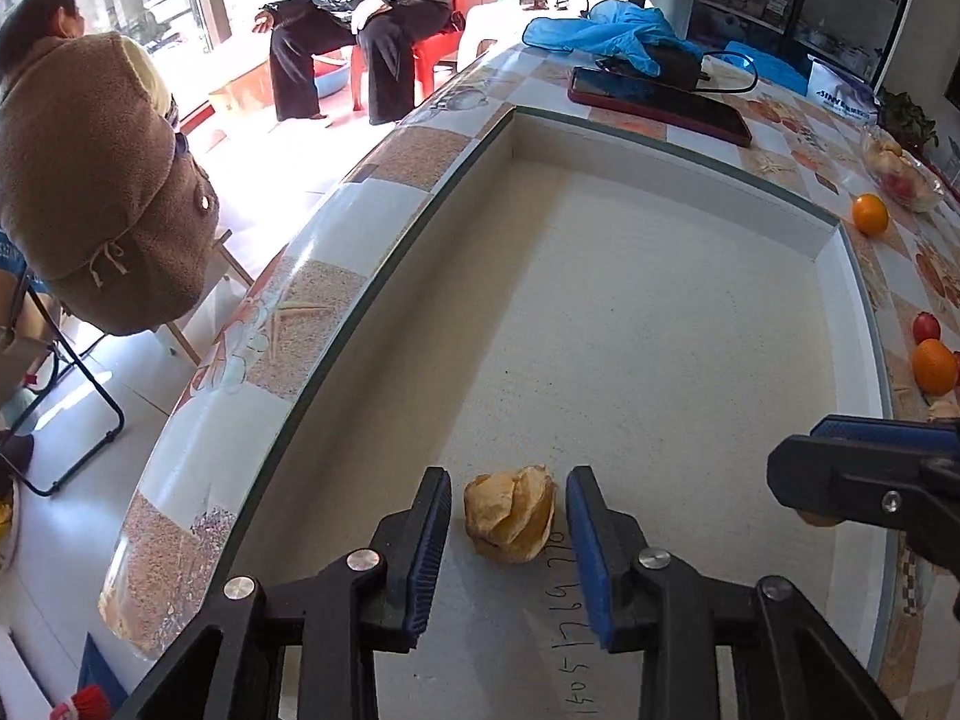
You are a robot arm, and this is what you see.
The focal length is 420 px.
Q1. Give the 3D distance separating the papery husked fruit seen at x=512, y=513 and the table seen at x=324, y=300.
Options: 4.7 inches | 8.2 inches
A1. 4.7 inches

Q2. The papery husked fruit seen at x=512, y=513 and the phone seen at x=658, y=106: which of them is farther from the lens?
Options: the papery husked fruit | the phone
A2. the phone

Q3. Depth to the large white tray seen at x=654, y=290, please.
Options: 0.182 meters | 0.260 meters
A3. 0.182 meters

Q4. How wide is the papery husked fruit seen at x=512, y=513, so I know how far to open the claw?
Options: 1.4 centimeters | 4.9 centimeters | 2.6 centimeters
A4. 2.6 centimeters

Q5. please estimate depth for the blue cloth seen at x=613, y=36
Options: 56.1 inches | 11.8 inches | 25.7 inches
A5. 11.8 inches

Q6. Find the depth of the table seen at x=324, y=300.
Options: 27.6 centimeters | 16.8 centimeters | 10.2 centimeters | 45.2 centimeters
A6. 16.8 centimeters

